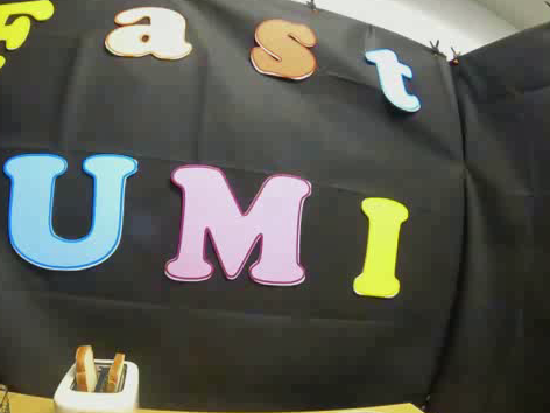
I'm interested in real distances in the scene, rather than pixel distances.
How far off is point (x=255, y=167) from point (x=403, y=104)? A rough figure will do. 67 centimetres
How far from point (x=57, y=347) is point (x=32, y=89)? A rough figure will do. 74 centimetres
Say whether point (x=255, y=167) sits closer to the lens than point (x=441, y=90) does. yes
